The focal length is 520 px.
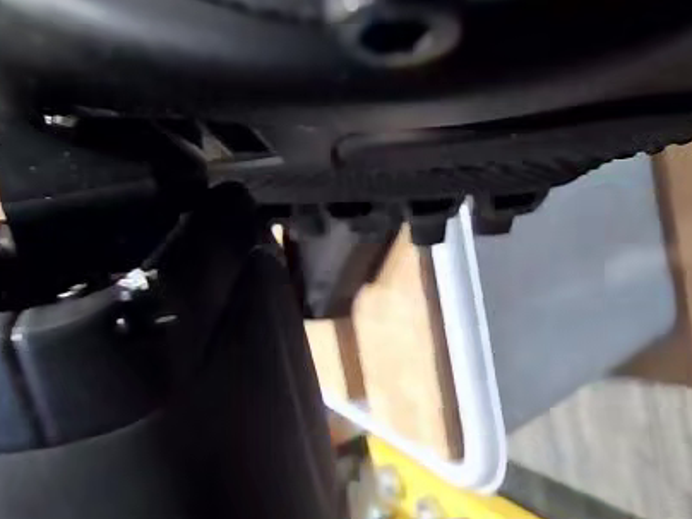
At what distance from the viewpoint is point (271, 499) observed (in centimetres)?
6.8

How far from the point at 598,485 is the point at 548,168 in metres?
1.14

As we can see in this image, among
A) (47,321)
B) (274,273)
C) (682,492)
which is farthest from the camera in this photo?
(682,492)

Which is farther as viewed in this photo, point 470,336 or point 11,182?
point 470,336

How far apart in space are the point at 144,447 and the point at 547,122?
0.208ft

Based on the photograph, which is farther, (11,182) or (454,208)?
(454,208)

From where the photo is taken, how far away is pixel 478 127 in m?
0.07

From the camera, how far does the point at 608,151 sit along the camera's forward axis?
0.261ft

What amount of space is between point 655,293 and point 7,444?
2.232 feet

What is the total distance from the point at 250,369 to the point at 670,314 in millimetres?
688

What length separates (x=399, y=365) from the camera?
0.50 meters

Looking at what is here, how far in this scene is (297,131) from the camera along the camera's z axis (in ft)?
0.23

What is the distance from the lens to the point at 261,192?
0.291 ft

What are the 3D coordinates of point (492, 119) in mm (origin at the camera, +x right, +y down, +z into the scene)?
(19, -18, 67)

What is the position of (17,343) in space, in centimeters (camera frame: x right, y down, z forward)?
(-3.2, 0.8, 4.9)

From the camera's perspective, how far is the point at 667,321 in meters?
0.62

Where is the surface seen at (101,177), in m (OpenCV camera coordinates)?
(-0.030, -0.010, 0.064)

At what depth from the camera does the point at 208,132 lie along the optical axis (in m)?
0.07

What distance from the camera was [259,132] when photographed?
70 millimetres

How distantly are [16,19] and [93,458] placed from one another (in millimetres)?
45

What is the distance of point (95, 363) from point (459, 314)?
389 millimetres

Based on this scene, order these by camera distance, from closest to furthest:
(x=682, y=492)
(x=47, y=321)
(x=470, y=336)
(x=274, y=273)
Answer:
(x=47, y=321) < (x=274, y=273) < (x=470, y=336) < (x=682, y=492)

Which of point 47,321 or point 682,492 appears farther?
point 682,492
